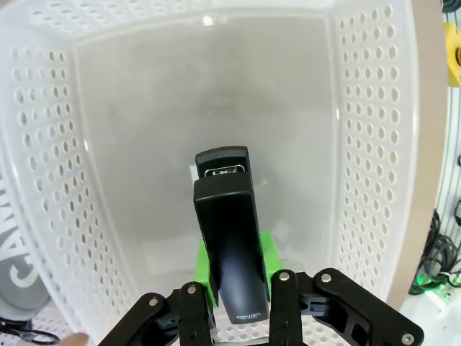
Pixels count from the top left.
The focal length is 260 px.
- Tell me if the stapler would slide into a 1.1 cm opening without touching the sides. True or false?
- false
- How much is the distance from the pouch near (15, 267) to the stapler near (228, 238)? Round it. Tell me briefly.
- Roughly 18 cm in a straight line.
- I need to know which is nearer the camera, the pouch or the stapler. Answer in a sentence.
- The stapler is closer.
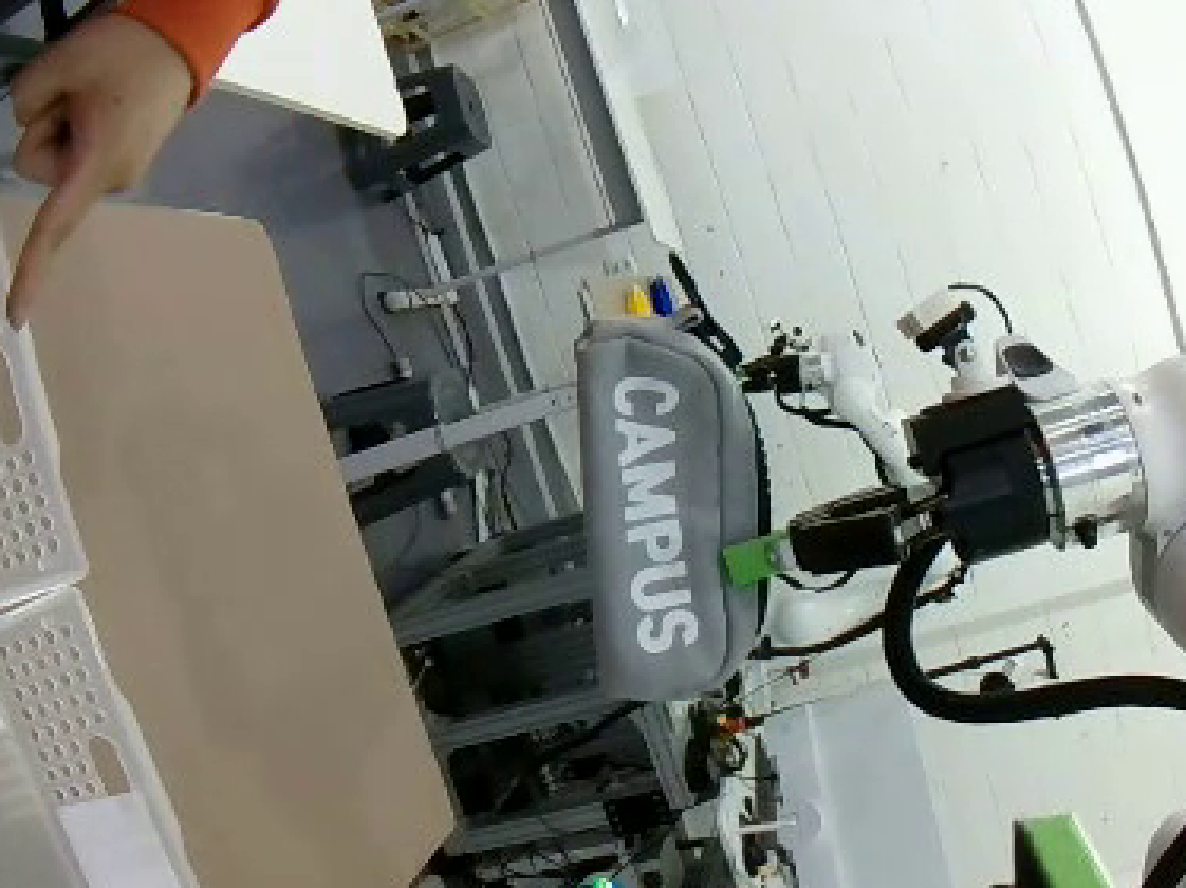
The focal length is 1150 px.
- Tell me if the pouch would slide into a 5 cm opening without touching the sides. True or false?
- false
